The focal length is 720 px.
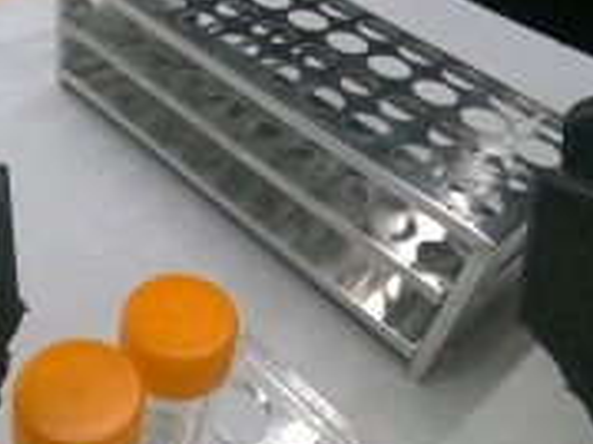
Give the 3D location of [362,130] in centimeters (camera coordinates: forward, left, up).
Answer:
(27.3, -2.4, 3.4)

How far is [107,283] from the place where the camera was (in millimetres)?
286

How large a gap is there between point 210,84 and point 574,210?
0.771ft

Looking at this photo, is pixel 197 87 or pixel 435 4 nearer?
pixel 197 87

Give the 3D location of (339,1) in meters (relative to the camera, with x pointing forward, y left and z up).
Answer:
(0.354, -0.020, 0.107)

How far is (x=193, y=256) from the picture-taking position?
0.307m

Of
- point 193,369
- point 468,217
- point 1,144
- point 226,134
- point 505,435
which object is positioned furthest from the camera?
point 1,144

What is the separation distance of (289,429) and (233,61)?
16.8cm

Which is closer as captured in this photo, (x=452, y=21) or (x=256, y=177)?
(x=256, y=177)

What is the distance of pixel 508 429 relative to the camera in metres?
0.278

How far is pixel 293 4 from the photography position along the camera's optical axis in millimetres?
341

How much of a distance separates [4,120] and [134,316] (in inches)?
10.42

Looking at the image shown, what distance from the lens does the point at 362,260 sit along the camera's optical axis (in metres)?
0.288

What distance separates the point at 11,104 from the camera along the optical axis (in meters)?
0.359

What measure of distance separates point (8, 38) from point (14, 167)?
0.125 m

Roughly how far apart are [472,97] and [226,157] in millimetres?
107

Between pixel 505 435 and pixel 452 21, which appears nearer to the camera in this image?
pixel 505 435

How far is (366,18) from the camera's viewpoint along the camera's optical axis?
34.6 cm

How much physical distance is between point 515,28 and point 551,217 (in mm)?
494

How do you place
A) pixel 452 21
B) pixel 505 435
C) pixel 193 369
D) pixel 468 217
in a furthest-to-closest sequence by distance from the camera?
pixel 452 21 > pixel 505 435 > pixel 468 217 > pixel 193 369

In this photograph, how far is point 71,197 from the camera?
318 millimetres

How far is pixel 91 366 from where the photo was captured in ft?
0.368

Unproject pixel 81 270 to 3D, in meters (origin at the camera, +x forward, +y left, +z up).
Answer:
(0.287, 0.089, -0.020)
